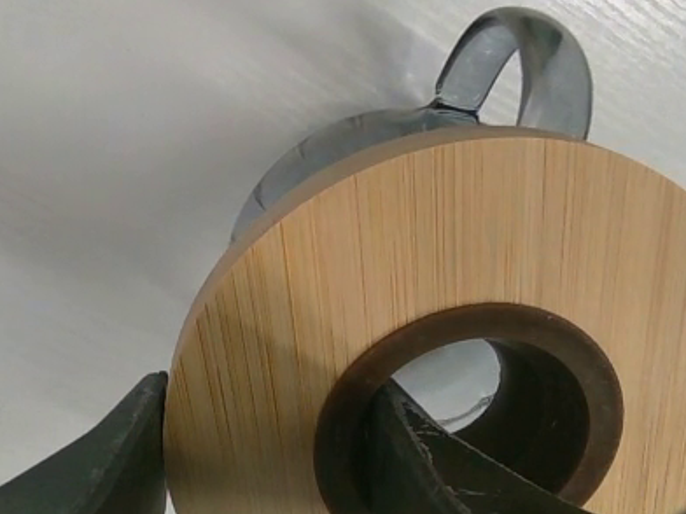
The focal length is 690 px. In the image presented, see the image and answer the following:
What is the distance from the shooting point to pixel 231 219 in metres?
0.23

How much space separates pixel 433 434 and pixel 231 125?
0.14m

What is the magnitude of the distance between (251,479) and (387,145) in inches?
2.71

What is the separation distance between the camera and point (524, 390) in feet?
0.51

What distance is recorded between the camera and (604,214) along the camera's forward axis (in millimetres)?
123

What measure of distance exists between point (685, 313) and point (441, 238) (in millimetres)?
50

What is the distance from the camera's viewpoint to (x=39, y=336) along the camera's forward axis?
0.23 m

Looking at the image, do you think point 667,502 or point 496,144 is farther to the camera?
point 667,502

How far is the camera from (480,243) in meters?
0.12

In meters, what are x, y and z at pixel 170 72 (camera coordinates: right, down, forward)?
(-0.052, -0.056, 0.206)

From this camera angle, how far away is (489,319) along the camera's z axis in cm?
12.7

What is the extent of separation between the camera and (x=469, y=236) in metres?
0.12

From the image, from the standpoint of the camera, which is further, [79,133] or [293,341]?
[79,133]

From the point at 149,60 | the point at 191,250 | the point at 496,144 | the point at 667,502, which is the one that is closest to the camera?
the point at 496,144

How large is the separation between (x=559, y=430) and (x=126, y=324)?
0.15 meters

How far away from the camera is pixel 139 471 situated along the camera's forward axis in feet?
0.33

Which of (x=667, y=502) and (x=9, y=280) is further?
(x=9, y=280)

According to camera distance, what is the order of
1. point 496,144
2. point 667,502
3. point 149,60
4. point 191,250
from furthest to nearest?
point 191,250 > point 149,60 > point 667,502 > point 496,144

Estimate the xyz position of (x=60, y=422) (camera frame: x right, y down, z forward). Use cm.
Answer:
(-10.5, 6.2, 24.3)

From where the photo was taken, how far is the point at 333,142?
196mm

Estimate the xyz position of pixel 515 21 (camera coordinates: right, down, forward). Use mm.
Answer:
(38, -53, 162)

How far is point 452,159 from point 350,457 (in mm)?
59

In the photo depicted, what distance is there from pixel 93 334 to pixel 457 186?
0.530 feet
